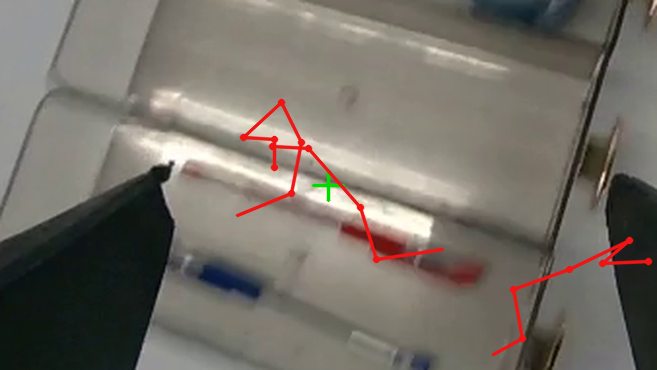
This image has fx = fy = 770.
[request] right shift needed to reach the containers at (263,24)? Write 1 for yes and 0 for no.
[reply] 0
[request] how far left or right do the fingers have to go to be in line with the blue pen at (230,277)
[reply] Left by 8.1 cm
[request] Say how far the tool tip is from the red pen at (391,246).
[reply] 20.4 cm
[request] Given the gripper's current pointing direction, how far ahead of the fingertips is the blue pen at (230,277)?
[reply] 8.2 cm
